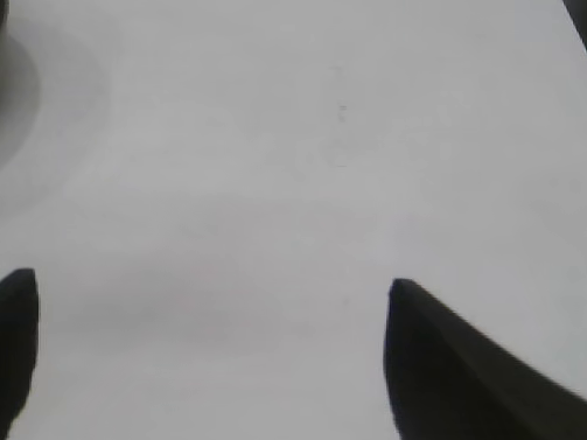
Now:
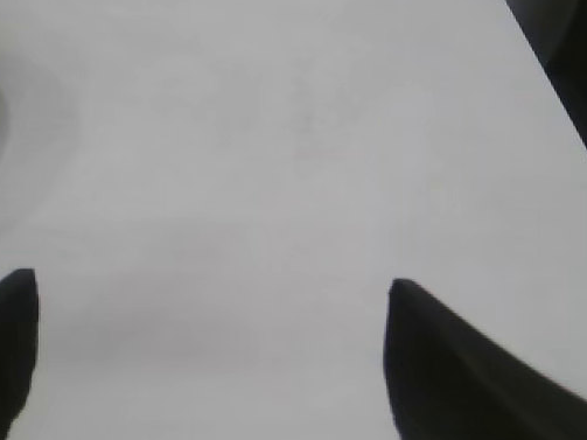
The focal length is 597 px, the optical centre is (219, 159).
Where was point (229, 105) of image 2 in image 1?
[264, 89]
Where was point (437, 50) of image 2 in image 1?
[484, 42]
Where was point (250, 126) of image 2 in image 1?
[284, 112]
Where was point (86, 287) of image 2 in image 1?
[111, 267]
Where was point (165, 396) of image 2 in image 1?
[185, 383]
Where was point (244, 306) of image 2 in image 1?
[270, 297]
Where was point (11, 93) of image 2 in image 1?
[43, 66]
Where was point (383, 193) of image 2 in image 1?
[420, 188]
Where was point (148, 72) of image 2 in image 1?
[183, 51]
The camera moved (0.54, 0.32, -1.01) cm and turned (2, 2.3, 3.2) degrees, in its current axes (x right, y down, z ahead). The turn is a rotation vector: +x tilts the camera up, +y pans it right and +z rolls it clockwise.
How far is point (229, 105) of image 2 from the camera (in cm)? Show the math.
Match in image 1: (264, 89)
Lens distortion: small
With the camera's turn undone = (264, 89) rotated by (-2, -2.3, -3.2) degrees = (236, 108)
Parallax in x = 236 - 229 = 7 px, too small to triangulate
Depth by eye: about 46.3 cm
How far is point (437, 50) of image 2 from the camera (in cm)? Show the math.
Match in image 1: (484, 42)
Lens distortion: small
With the camera's turn undone = (484, 42) rotated by (-2, -2.3, -3.2) degrees = (448, 52)
Parallax in x = 448 - 437 = 11 px
Pixels from centre = 448 - 219 = 229 px
Depth = (focal length * move right - pixels from centre * move ahead) / parallax = (597 * 0.54 - 229 * (-1.01)) / 11 = (322.38 - (-231.29)) / 11 = 553.67 / 11 = 50.3 cm
